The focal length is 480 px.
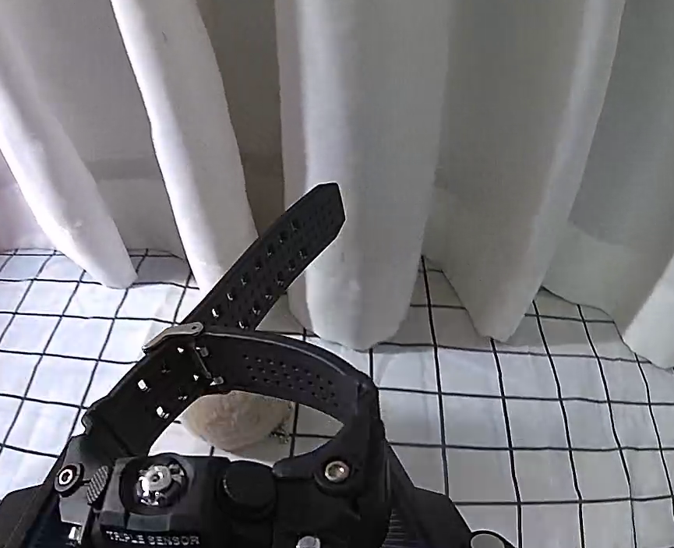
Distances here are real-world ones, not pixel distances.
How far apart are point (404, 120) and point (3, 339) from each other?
325 mm

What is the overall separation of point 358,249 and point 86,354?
0.203 metres

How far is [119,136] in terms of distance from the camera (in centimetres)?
32.2

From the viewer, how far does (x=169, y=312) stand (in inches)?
13.28

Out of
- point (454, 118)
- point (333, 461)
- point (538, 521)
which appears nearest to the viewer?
point (333, 461)

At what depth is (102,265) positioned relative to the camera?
33.2 centimetres

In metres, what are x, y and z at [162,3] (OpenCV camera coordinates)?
(-0.068, -0.122, 0.177)

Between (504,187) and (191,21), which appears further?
(504,187)

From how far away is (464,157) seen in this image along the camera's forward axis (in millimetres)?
306

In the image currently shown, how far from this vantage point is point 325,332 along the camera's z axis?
0.321 meters

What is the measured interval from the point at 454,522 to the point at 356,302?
0.708 feet

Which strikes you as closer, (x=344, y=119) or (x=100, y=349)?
(x=344, y=119)

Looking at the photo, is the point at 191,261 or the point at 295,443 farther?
the point at 191,261

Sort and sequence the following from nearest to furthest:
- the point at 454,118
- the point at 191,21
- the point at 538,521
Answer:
the point at 191,21 < the point at 538,521 < the point at 454,118

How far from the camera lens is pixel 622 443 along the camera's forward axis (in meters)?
0.289

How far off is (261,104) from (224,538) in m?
0.297

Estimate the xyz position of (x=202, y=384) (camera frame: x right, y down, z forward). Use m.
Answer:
(-0.035, 0.029, 0.119)

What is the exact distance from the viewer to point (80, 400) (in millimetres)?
276

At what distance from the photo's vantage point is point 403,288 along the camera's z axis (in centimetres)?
29.8

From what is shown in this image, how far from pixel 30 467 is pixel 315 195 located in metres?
0.243

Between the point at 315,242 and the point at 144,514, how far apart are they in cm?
10.6

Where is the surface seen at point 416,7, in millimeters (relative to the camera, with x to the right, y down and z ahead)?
(41, -119, 190)

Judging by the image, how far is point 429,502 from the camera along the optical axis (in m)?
0.090
